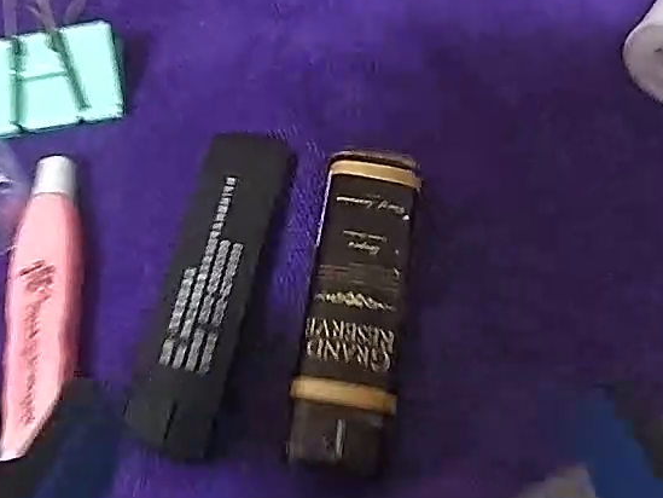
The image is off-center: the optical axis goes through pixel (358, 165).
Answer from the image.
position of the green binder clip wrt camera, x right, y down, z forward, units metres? [-0.080, -0.031, 0.185]
